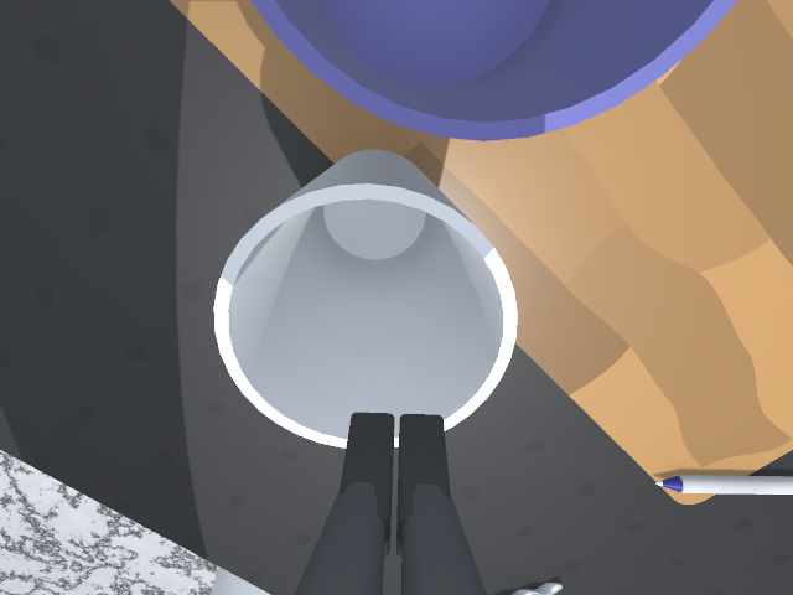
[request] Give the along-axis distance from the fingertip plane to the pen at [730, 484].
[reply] 115mm
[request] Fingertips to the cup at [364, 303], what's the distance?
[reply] 79mm
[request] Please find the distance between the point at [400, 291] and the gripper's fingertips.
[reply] 83mm
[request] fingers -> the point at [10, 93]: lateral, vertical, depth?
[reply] 140mm left, 56mm up, 110mm forward
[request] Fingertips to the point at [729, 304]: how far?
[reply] 191mm
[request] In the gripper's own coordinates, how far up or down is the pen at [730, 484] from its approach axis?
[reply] 130mm down
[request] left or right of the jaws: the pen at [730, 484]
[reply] Right
